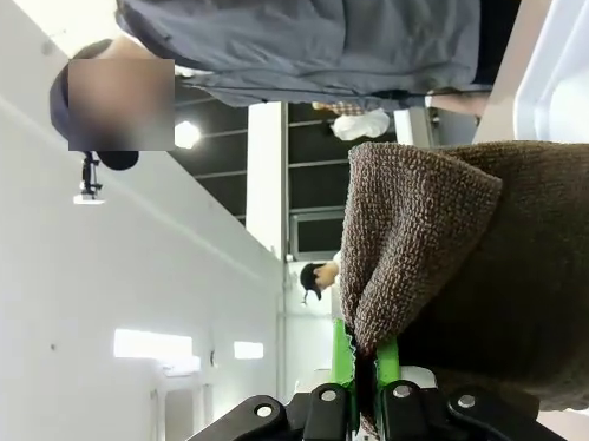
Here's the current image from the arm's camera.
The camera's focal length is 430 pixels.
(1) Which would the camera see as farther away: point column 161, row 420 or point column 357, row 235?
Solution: Point column 161, row 420
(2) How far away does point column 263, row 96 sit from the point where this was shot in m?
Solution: Around 0.76 m
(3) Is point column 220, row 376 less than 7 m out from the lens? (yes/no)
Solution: Yes
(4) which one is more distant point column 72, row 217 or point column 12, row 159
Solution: Point column 72, row 217
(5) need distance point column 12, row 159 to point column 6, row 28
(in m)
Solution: Around 0.66 m
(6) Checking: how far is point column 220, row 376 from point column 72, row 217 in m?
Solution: Around 2.22 m
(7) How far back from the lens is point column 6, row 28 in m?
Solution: Around 1.61 m
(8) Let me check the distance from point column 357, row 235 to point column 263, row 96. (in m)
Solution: Around 0.67 m
